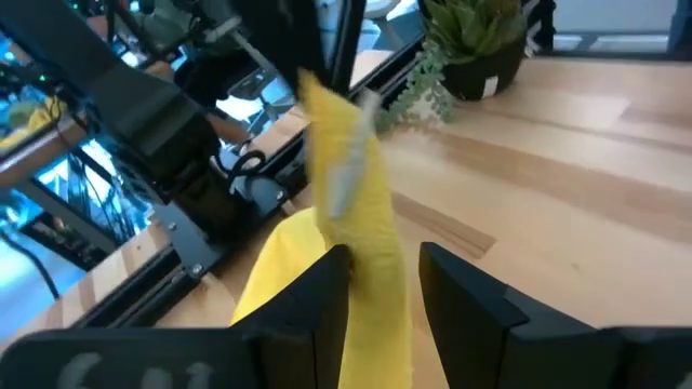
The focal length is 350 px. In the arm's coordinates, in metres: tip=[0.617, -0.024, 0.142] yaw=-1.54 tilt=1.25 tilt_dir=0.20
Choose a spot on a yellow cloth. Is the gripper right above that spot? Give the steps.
Yellow cloth: at (351, 216)
Where the gripper would land: (381, 259)
Error right in the image ≈ -0.002 m
Error up in the image ≈ 0.005 m
Image right, in the arm's axes = (cos(yaw), sin(yaw)) = (cos(-1.54), sin(-1.54)) = (0.031, -1.000)
Image up, in the arm's axes = (-sin(yaw), cos(yaw)) = (1.000, 0.031)
Move = error right × image right + error up × image up = -0.002 × (0.031, -1.000) + 0.005 × (1.000, 0.031) = (0.005, 0.002) m
New position = tip + move = (0.617, -0.024) + (0.005, 0.002) = (0.622, -0.022) m
Distance to move = √(0.005² + 0.002²) = 0.005 m
Lined up (within 0.02 m)? 0.005 < 0.02, so yes
